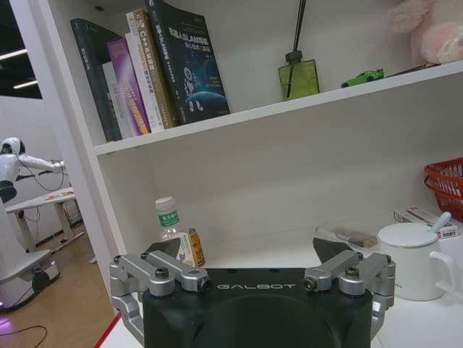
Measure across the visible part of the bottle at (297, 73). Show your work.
Physical span ≈ 8.7 cm
Opposite edges: (279, 77), (316, 71)
Span in pixels = sqrt((316 - 279)^2 + (77 - 71)^2) = 37 px
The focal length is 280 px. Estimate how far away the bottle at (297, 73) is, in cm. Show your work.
Distance from the camera = focal length * physical span / span in pixels = 280 * 8.7 / 37 = 65.8 cm
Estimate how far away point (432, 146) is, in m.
0.709
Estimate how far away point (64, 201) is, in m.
2.878
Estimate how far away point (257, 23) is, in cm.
69.2
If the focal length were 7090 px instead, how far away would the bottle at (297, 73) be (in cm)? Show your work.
Distance from the camera = focal length * physical span / span in pixels = 7090 * 8.7 / 37 = 1667.1 cm
